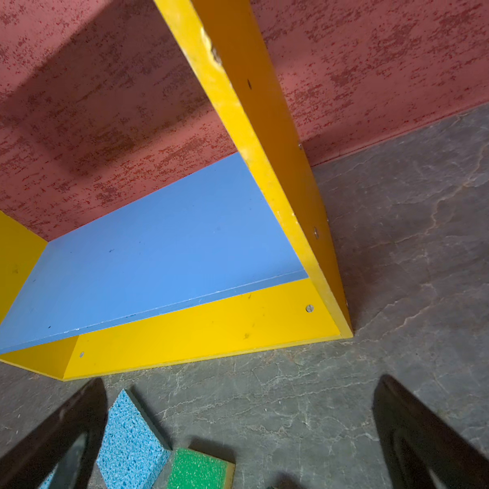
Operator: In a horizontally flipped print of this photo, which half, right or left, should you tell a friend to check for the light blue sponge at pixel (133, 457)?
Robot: Right.
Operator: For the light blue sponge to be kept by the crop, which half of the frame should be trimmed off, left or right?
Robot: Right.
